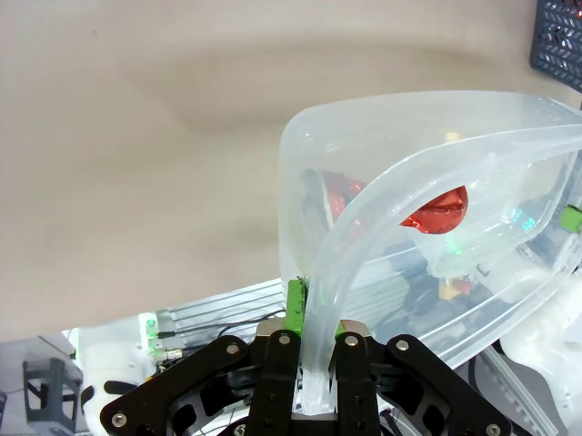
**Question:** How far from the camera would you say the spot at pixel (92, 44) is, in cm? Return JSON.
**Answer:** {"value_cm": 21.1}

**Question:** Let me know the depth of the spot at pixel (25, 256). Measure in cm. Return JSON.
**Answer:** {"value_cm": 28.9}

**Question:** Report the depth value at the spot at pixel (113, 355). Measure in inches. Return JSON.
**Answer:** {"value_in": 18.0}

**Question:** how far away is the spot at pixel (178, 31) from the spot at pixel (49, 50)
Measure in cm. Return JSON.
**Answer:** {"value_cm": 11.7}

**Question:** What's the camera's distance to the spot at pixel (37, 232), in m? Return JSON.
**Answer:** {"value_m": 0.282}

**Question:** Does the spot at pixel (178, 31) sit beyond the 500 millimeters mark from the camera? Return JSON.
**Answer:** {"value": false}

